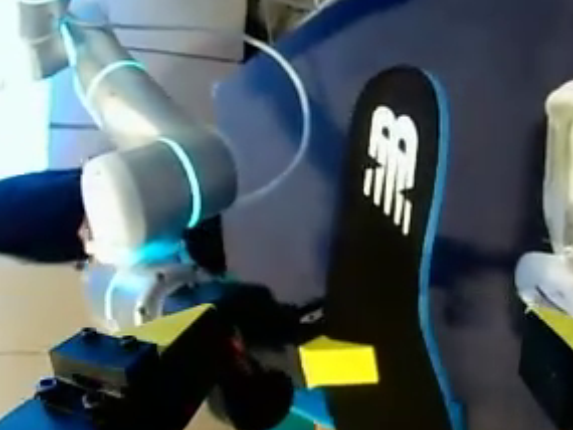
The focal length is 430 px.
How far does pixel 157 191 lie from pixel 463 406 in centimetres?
46.7

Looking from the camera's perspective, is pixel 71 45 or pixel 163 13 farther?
pixel 163 13

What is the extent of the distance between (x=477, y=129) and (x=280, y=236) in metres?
0.47

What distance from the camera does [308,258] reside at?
77.0 centimetres

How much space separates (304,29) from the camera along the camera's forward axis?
73.6cm

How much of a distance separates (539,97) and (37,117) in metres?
1.64

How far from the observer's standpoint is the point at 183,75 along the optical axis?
7.178 ft

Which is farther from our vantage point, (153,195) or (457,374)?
(457,374)

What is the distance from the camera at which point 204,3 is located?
2182 mm

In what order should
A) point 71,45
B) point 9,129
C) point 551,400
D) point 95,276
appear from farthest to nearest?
point 9,129 > point 71,45 > point 95,276 > point 551,400

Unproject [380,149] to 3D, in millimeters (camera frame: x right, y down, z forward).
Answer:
(46, -32, 204)

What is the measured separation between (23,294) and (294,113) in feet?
6.16

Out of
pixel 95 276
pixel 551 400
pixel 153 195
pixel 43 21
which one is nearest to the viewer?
pixel 551 400

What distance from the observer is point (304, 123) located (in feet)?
2.46

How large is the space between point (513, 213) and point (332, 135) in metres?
0.34

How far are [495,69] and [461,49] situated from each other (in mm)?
58

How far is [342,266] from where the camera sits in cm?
22.5

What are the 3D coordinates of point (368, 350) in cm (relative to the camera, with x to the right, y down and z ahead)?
(4.0, 7.2, 21.3)

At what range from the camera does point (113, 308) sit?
37.9 cm

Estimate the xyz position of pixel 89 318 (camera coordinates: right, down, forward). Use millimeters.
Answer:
(-1072, 574, 2075)

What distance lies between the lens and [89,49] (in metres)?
0.55

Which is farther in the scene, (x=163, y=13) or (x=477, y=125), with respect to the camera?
(x=163, y=13)

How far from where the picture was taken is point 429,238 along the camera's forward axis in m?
0.18
